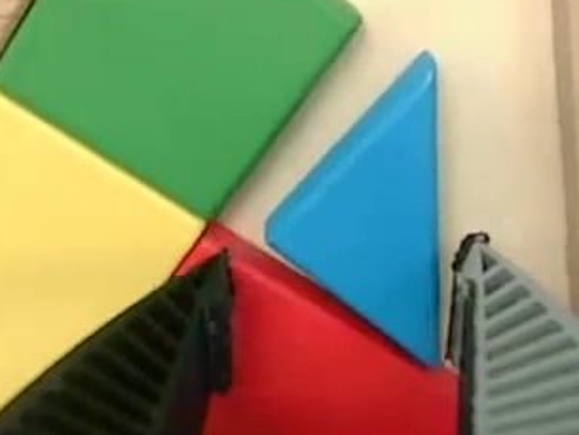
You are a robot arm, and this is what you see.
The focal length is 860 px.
the green square seen at (173, 38)-the red triangle seen at (316, 413) closer to camera = The green square.
the blue triangle seen at (373, 213) depth value = 4.6 inches.
farther one between the spot at (257, 2) and the spot at (553, 219) = The spot at (553, 219).
camera depth of the spot at (236, 196) = 5.0 inches.
estimated depth of the spot at (198, 225) = 4.7 inches.
